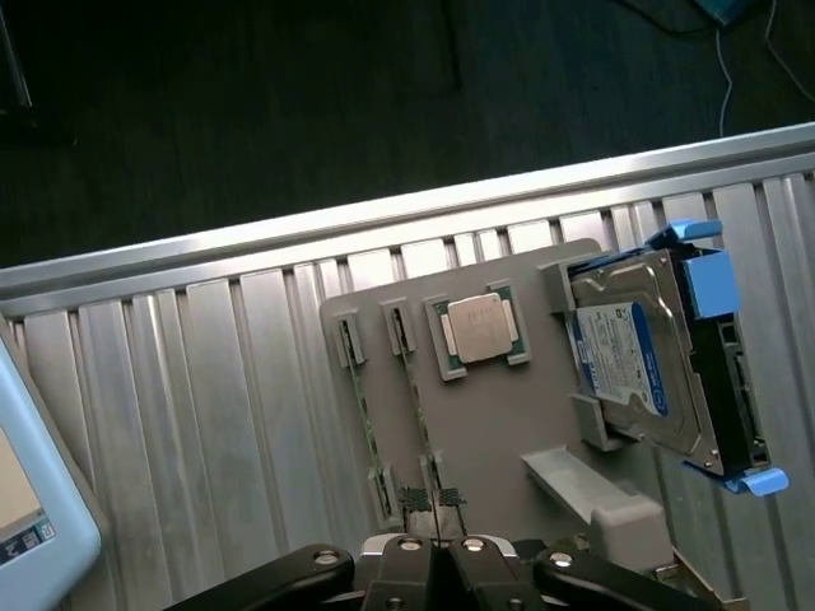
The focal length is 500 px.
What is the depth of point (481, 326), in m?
0.346
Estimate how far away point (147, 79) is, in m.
1.225
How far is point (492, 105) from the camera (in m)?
1.250
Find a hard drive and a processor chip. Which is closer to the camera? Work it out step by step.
Hard drive: pixel (652, 323), depth ~ 23.9 cm
Processor chip: pixel (481, 331), depth ~ 34.6 cm
Depths: 23.9 < 34.6
Closer: hard drive
